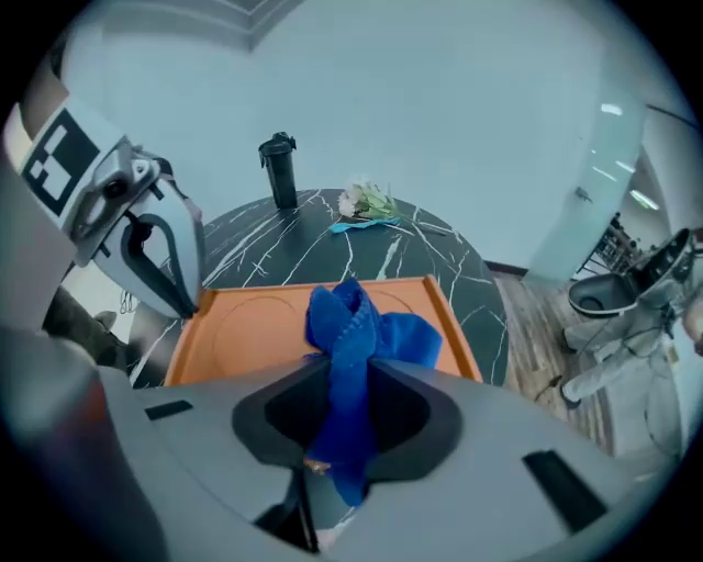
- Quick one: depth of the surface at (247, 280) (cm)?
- about 26.6 cm
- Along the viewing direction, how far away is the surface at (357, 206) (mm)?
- about 405 mm
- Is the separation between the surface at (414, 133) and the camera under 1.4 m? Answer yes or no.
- yes
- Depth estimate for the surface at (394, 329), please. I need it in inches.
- about 4.7 in
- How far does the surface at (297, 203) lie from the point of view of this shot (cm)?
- about 49.8 cm
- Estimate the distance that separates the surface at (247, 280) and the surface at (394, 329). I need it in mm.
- about 265 mm
